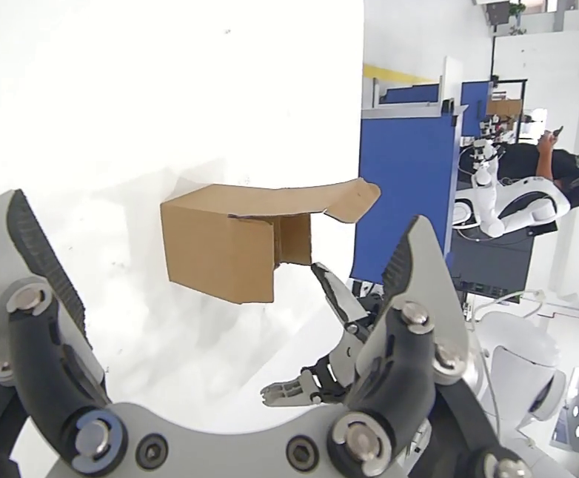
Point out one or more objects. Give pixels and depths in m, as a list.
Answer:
- carton [221,256]: 0.294 m

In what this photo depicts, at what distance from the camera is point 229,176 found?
395mm

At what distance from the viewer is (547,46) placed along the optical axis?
17.651 feet

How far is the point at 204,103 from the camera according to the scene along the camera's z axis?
339 millimetres

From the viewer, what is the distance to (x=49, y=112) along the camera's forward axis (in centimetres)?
20.6

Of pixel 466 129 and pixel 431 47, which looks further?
pixel 431 47

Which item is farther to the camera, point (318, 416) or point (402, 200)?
point (402, 200)

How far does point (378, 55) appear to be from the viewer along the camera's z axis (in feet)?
9.305

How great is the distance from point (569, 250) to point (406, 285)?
746.2 centimetres

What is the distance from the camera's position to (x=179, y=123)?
0.313m

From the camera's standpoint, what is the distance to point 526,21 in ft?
18.226

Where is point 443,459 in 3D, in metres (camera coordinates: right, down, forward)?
(0.032, 0.046, 0.083)

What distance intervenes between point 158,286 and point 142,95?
0.573 feet

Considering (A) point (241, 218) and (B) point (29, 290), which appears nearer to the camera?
(B) point (29, 290)

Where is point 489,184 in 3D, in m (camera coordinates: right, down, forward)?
(1.149, -0.318, 2.216)

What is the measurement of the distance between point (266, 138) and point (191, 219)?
199mm

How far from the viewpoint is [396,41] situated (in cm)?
314.9
